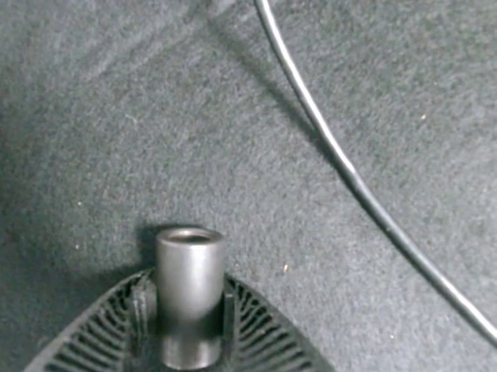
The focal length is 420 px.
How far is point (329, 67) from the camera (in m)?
0.128
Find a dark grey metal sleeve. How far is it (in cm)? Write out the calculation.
Pixel: (189, 253)
Opposite edges: (190, 228), (190, 369)
Span in pixels = 369 - 228 = 141 px
True span ≈ 3.9 cm
Distance = focal length × true span / span in pixels = 420 × 3.9 / 141 = 11.6 cm
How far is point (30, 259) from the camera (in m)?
0.140
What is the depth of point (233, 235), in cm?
13.1
